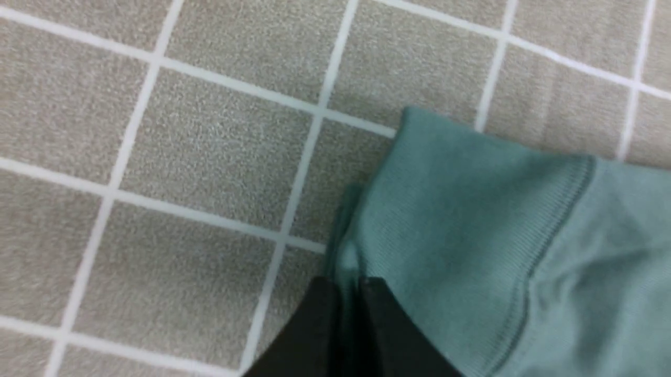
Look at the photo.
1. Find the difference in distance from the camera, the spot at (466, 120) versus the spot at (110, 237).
2.1 cm
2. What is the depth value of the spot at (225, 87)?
14.2 cm
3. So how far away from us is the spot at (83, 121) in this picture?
13.4 cm
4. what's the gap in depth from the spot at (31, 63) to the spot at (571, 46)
2.9 cm
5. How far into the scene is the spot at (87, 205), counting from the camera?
13.2 cm
